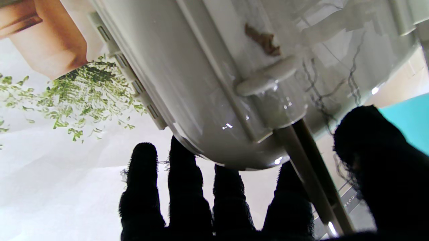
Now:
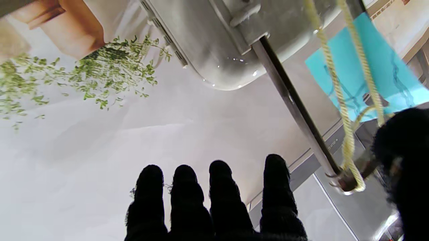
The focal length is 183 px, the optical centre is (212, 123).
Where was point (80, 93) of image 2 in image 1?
[50, 120]
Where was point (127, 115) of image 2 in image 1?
[106, 150]
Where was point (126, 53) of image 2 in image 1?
[112, 75]
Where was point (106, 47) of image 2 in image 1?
[88, 66]
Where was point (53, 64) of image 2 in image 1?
[20, 83]
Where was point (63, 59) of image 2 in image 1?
[32, 78]
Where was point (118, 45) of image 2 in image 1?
[103, 64]
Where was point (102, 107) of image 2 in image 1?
[75, 138]
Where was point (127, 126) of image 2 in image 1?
[104, 163]
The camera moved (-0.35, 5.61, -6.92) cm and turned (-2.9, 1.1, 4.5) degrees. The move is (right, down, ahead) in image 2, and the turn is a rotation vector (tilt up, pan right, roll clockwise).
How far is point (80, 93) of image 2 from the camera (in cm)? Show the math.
Match in image 1: (50, 120)
Lens distortion: small
Without the rotation = (50, 120) rotated by (2.9, -1.1, -4.5) degrees = (43, 124)
Shift in x = 43 − 80 = -37 px
Pixels from centre = 43 − 212 = -169 px
Depth = (focal length × move right − pixels from centre × move ahead) ÷ shift = (183 × (-0.35) − (-169) × (-6.92)) ÷ (-37) = (-64.05 − 1169.48) ÷ (-37) = -1233.53 ÷ (-37) = 33.3 cm
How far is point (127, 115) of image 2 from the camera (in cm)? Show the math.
Match in image 1: (106, 150)
Lens distortion: small
Without the rotation = (106, 150) rotated by (2.9, -1.1, -4.5) degrees = (104, 149)
Shift in y = 149 − 115 = 34 px
Pixels from centre = 149 − 123 = 26 px
Depth = (focal length × move down − pixels from centre × move ahead) ÷ shift = (183 × 5.61 − 26 × (-6.92)) ÷ 34 = (1026.63 − (-179.92)) ÷ 34 = 1206.55 ÷ 34 = 35.5 cm
